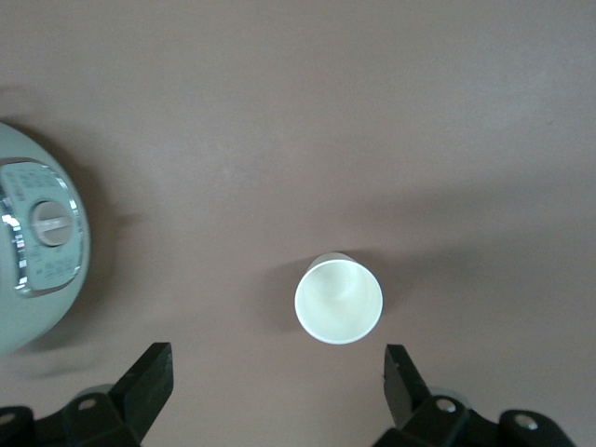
1. Give the depth of point [275, 290] relative to the camera.
40.4 cm or so.
2. Could you tell me how far apart point [275, 290] and point [112, 271] really are?
approx 18.6 cm
3. Would you say point [562, 317] sits under 76 cm away from the camera? True or false?
True.
4. Please compute the straight-line distance between point [203, 180] and point [562, 317].
42.5 cm or so.
5. What's the camera's distance to point [224, 85]?
It's roughly 37.6 cm from the lens.
6. I need the actual distance from point [188, 358] to point [528, 159], not the on-screen one.
Approximately 43.4 cm.
